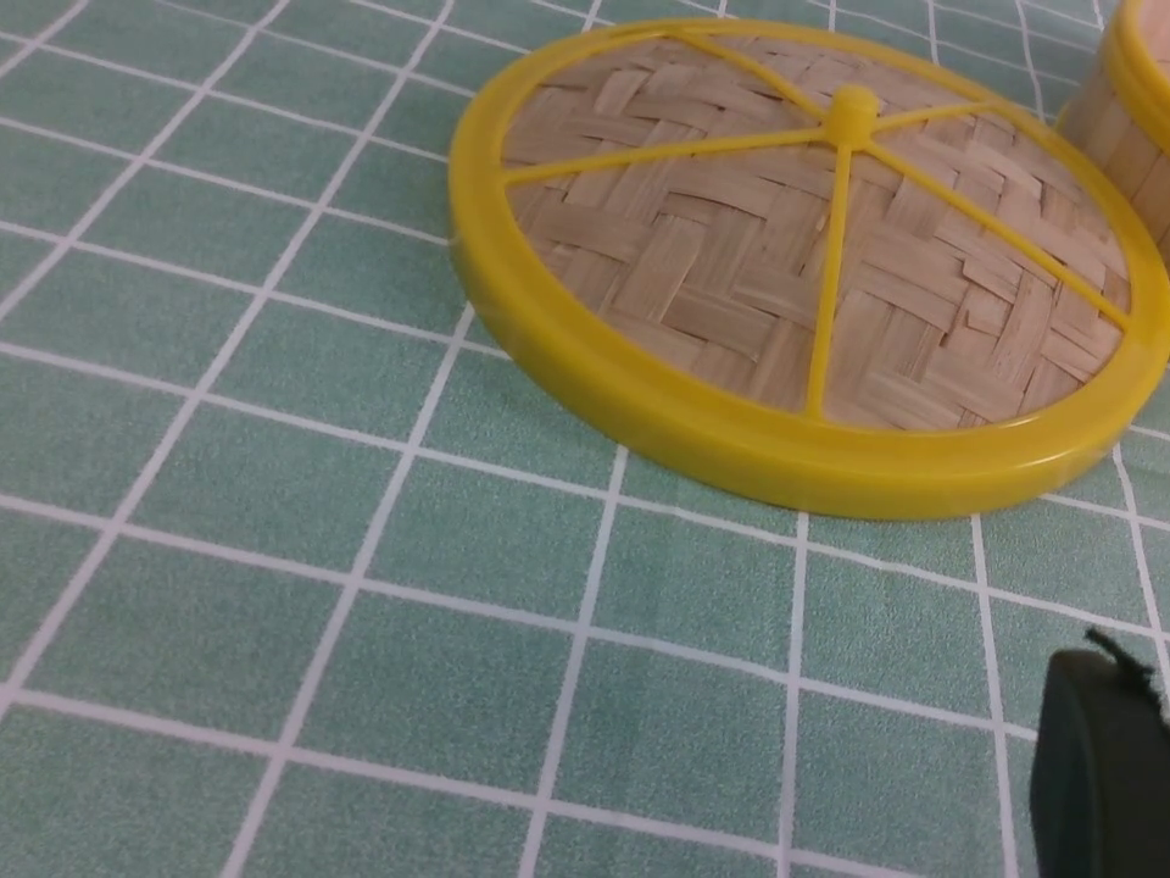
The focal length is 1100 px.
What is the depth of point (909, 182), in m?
0.311
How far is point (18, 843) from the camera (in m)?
0.175
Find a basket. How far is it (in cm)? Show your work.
Position in the image: (737, 184)
Edges: (452, 151), (1155, 385)
Apparent size = √((1155 − 452)² + (385 − 151)²) = 741 px
Actual size ≈ 20.5 cm
Distance from the camera = focal length × actual size ÷ apparent size = 1100 × 20.5 ÷ 741 = 30.4 cm
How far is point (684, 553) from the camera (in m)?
0.252
